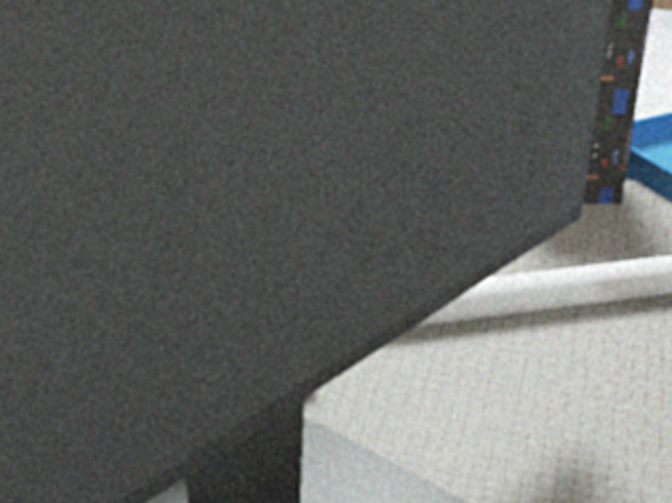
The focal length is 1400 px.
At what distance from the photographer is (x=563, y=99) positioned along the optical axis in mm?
749

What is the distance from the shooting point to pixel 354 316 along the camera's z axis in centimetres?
65.9

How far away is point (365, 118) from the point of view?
60.8 cm

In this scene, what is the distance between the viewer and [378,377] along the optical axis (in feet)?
2.803

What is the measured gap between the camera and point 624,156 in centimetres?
104.9

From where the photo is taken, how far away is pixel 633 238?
1.024m

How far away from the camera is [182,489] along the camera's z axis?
73.9 cm

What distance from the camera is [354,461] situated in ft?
2.512

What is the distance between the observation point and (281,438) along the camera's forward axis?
66.5 centimetres
